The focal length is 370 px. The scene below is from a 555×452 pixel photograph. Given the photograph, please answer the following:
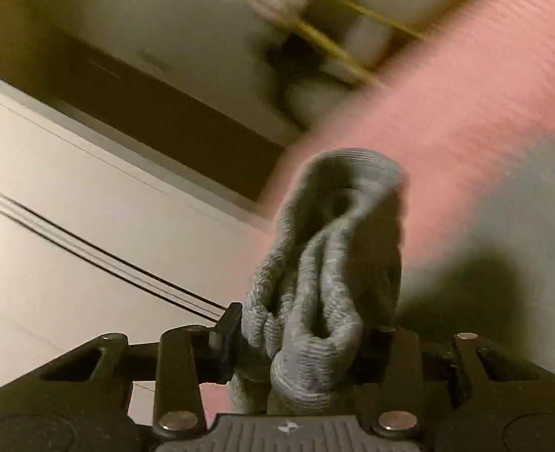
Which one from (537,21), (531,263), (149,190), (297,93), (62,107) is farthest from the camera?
(62,107)

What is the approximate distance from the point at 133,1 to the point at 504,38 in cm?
233.6

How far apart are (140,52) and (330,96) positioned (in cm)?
145.4

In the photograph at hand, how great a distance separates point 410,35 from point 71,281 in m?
1.933

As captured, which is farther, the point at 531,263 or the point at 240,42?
the point at 240,42

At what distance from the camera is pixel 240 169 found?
299.9 cm

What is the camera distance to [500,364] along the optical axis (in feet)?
0.236

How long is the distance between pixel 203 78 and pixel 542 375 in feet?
8.662

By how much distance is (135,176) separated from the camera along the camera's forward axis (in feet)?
5.084

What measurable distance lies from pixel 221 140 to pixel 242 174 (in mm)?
342

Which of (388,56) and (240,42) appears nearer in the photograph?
(388,56)

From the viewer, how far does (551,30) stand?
26.4cm

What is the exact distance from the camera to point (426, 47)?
1.619ft

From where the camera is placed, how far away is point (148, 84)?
8.389 ft

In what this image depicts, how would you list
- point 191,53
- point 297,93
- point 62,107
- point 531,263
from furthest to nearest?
point 62,107 > point 191,53 > point 297,93 > point 531,263

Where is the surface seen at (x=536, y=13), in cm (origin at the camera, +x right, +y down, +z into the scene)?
(28.4, -23.6, 28.9)

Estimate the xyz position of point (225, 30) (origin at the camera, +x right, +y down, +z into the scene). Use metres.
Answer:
(-0.317, -1.169, 2.019)

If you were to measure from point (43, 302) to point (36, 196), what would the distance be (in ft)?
1.391

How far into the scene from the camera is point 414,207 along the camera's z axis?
1.221 feet

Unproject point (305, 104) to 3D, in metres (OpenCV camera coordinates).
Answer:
(0.144, -0.635, 1.890)

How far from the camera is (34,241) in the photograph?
1.260 metres

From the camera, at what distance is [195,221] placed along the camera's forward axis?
1.615m

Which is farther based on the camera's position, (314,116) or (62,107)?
(62,107)
